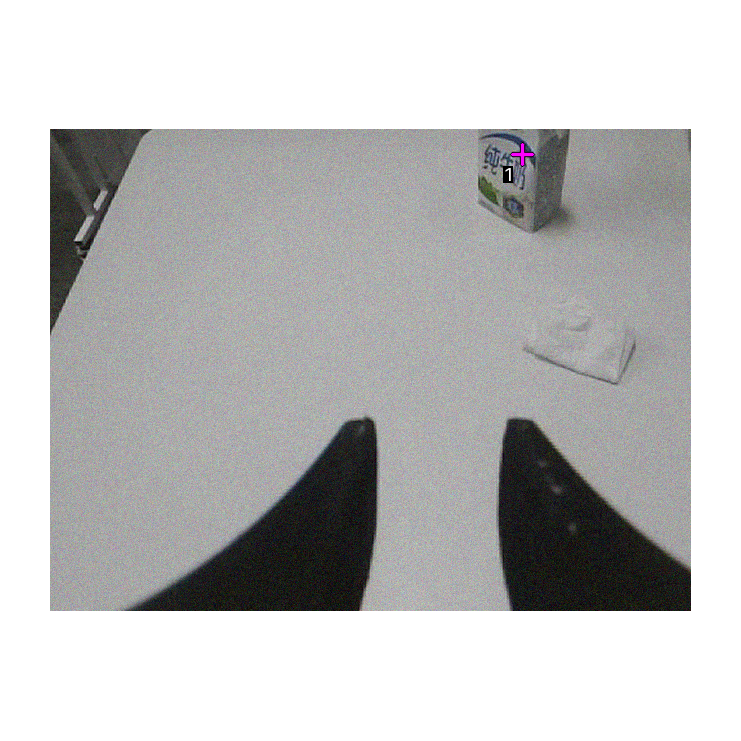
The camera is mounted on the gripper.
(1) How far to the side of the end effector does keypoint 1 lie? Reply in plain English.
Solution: The side-to-side move that centers the gripper on keypoint 1 is 2.7in right.
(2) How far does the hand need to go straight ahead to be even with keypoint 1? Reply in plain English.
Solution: Projected onto the approach axis, the distance from the fingertips to keypoint 1 comes to 14.6in.
